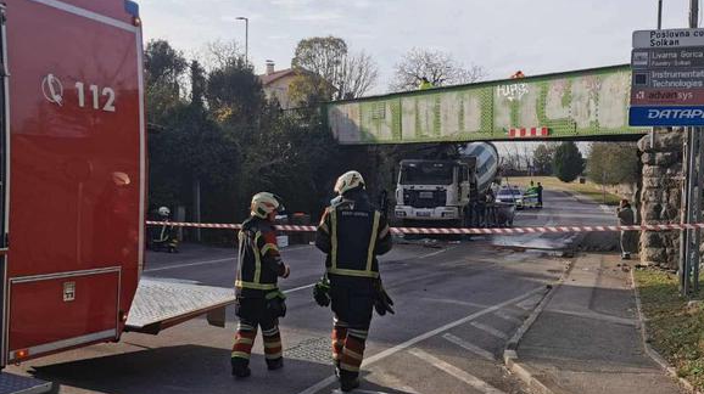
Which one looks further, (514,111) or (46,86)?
(514,111)

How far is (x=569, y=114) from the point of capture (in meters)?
20.6

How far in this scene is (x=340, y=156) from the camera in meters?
28.8

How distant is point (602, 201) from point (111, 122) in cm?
6634

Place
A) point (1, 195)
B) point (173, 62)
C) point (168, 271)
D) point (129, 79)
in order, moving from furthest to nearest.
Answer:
point (173, 62) → point (168, 271) → point (129, 79) → point (1, 195)

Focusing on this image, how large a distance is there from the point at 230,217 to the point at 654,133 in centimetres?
1304

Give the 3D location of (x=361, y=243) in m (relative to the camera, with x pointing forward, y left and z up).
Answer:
(6.17, -0.08, -0.43)

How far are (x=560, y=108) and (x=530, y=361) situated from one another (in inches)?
587

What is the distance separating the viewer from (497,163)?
116ft

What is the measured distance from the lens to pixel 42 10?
5.07 metres

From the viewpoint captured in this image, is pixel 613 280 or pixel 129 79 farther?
pixel 613 280

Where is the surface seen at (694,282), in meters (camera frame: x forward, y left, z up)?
(11.55, -5.83, -1.46)

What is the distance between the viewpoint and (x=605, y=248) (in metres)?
23.0

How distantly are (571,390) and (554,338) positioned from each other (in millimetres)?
2452

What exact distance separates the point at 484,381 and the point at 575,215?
40.6 m

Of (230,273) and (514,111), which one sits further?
(514,111)

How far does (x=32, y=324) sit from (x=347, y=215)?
2773 millimetres

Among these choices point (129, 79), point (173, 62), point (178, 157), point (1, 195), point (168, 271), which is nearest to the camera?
point (1, 195)

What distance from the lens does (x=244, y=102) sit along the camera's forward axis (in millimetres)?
29862

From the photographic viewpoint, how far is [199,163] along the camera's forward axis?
20.6 m

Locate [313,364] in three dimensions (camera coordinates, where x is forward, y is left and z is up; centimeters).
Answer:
(714, 41, -178)

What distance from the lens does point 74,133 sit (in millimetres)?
5371

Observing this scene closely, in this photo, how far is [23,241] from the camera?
4.93 meters
